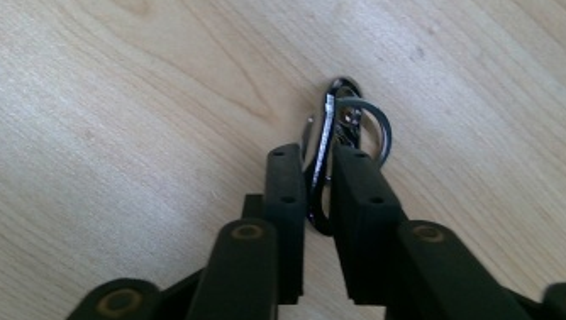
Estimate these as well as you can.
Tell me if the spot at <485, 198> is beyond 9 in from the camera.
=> No
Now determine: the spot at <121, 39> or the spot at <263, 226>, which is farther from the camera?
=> The spot at <121, 39>
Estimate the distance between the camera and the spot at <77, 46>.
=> About 4.3 in
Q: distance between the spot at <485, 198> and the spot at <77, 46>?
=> About 5.7 in
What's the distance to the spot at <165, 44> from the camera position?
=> About 4.4 in
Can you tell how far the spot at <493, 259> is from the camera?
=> About 5.3 in
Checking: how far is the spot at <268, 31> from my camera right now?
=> About 4.5 in
